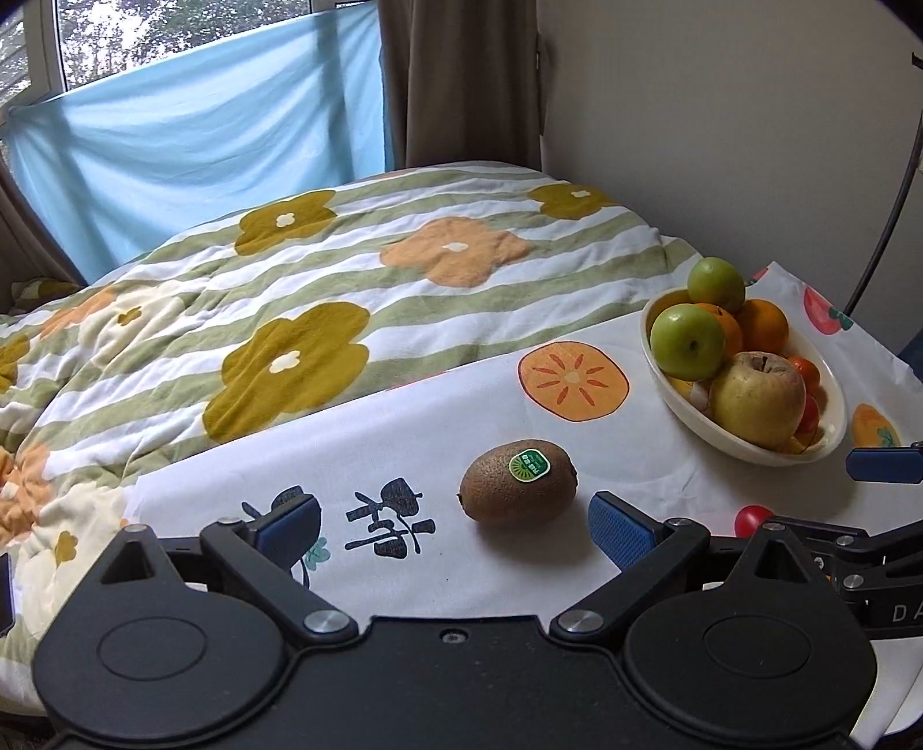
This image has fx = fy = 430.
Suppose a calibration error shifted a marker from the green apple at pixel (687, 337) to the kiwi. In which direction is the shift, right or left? Left
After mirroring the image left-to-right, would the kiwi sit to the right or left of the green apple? Right
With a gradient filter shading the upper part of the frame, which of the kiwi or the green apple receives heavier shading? The green apple
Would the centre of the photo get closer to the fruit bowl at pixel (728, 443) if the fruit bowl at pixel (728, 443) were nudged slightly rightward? No
